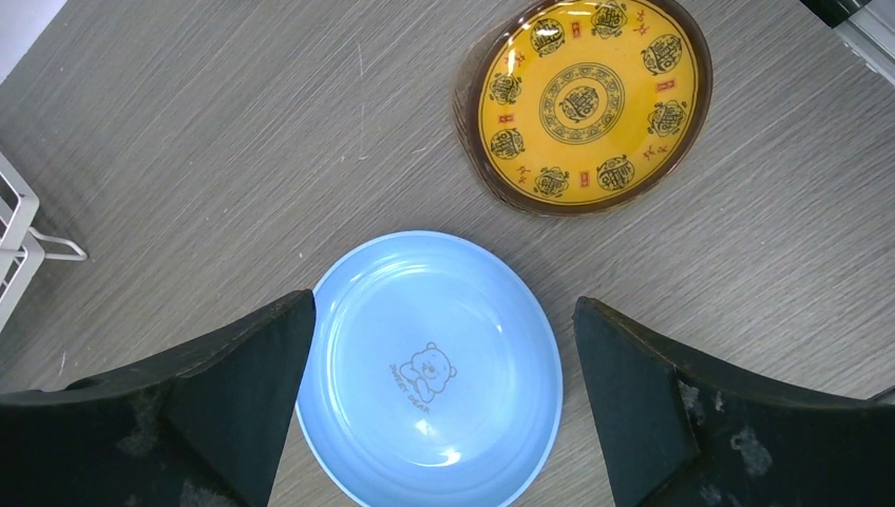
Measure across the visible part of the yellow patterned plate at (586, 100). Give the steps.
Actual span: about 15.3 cm
Edge pixels: (465, 107), (707, 107)
Span in the image = 707 - 465 = 242 px
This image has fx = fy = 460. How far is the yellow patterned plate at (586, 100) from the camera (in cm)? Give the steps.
Depth = focal length * actual span / span in the image = 460 * 15.3 / 242 = 29.1 cm
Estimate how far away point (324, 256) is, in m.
0.37
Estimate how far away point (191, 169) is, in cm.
42.1
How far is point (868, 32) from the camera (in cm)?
28.7
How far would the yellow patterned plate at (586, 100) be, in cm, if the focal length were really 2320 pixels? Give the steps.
Depth = focal length * actual span / span in the image = 2320 * 15.3 / 242 = 146.7 cm
